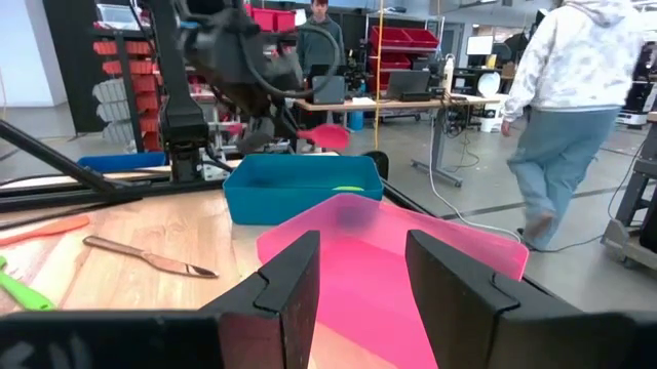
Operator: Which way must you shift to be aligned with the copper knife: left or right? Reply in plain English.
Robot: The side of the gripper that the copper knife is on is the left.
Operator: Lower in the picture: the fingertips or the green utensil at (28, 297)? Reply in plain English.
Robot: In the picture, the green utensil at (28, 297) appears lower than the fingertips.
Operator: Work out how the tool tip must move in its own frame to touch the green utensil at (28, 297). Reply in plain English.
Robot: Reaching the green utensil at (28, 297) means the fingers travel 34.2 centimetres left, 18.6 centimetres down and 19.9 centimetres forward.
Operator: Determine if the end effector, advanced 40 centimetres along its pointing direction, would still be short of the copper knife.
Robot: no
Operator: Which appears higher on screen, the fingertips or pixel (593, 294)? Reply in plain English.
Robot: In the image, the fingertips appear higher than pixel (593, 294).
